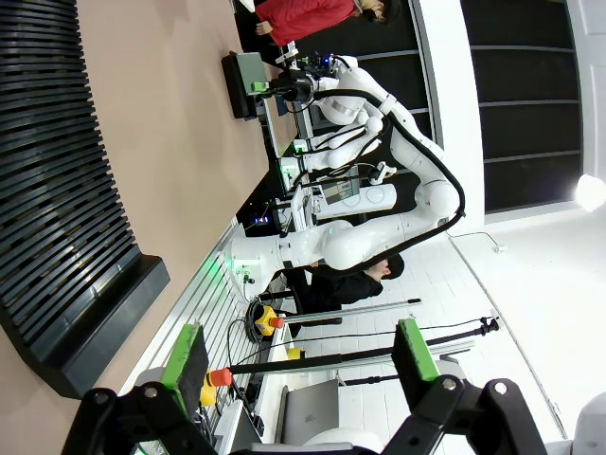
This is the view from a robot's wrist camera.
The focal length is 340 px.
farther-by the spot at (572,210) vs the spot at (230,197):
3.93 meters.
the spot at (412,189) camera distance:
4.99 meters.
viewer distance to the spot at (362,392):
2.77 meters.
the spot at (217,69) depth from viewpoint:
0.73 meters.
